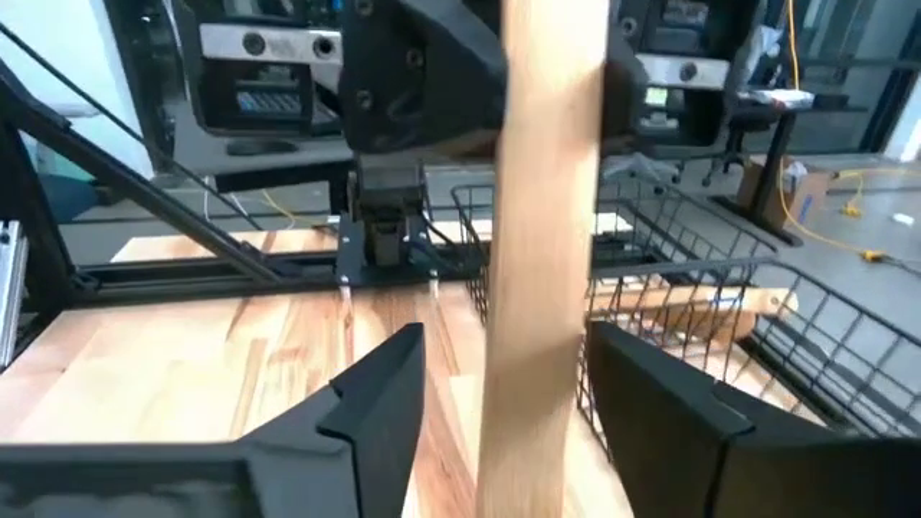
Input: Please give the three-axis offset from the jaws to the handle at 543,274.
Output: To get to the handle at 543,274: 0.005 m right, 0.018 m up and 0.005 m back.
